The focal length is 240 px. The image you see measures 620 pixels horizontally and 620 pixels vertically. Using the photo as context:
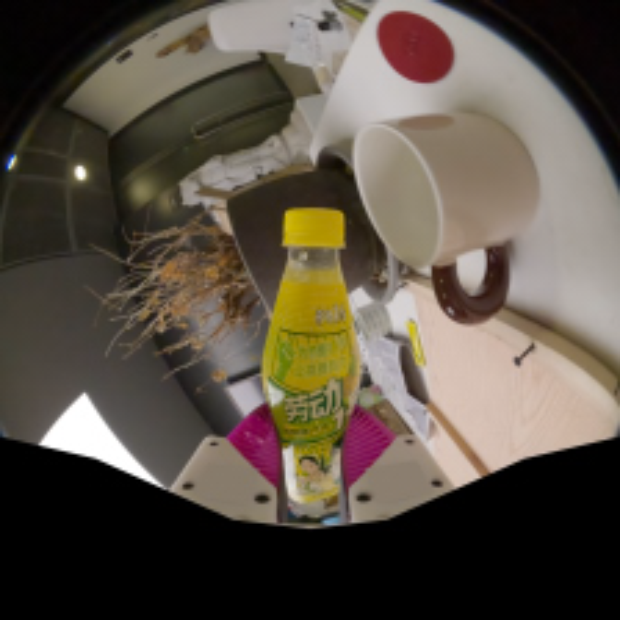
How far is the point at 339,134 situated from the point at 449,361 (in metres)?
0.384

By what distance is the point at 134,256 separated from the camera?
2321mm

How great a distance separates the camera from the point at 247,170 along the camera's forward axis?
175.8 cm

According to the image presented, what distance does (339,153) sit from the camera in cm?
27.3

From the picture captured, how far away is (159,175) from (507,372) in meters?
3.378

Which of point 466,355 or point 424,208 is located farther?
point 466,355

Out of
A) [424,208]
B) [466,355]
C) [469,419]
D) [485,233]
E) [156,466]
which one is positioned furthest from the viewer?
[156,466]

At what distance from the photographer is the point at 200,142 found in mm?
2182

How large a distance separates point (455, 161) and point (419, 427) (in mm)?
644

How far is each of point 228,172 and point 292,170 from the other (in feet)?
5.026

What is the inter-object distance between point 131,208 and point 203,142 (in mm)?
1241

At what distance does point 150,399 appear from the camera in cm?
198.6

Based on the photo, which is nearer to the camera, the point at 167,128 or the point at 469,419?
the point at 469,419

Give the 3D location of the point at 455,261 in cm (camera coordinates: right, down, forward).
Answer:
(8.5, -2.8, 12.2)

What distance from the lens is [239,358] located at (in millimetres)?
2578

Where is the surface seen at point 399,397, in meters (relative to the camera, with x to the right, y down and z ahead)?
(0.262, 0.257, 0.641)

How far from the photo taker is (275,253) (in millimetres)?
279

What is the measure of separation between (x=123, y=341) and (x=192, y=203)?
1.555 meters

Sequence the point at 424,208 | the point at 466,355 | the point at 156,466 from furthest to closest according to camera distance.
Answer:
1. the point at 156,466
2. the point at 466,355
3. the point at 424,208

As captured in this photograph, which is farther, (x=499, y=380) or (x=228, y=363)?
(x=228, y=363)

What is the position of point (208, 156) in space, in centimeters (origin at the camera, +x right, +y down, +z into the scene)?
(-120.2, -181.0, 225.4)

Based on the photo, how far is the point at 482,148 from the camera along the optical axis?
0.235 ft

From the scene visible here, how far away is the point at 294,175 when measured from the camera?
12.38 inches
